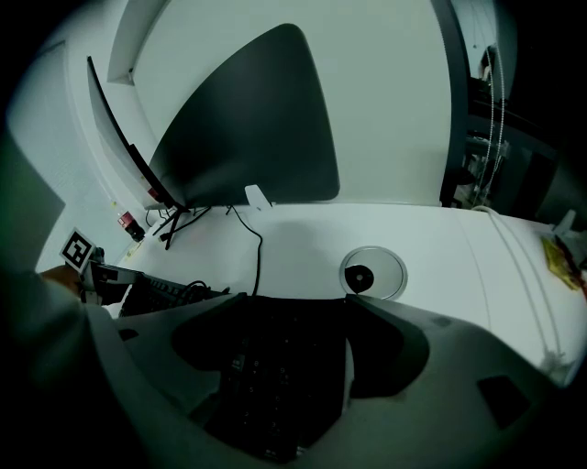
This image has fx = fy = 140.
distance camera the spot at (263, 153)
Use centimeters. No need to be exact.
The depth is 19cm.
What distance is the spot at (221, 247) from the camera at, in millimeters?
The spot at (221, 247) sits about 231mm away.
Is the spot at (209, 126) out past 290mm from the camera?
No.
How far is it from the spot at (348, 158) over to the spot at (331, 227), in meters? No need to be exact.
Straight line: 0.11m.
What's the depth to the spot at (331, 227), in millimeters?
That's 190mm.
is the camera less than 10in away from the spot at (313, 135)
Yes.
